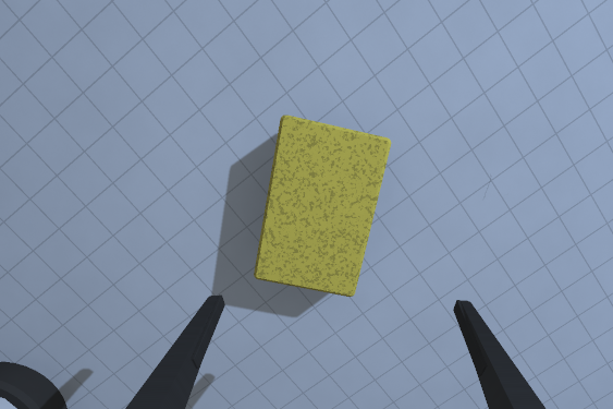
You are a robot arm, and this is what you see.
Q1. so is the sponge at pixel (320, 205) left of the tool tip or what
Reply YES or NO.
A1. YES

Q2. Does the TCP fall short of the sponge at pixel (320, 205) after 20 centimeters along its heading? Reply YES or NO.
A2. NO

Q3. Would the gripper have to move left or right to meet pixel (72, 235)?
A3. Left for pixel (72, 235).

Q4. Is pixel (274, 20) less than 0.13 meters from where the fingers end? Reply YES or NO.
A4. NO

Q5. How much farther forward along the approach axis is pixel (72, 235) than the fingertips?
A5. Around 3.6 inches forward.

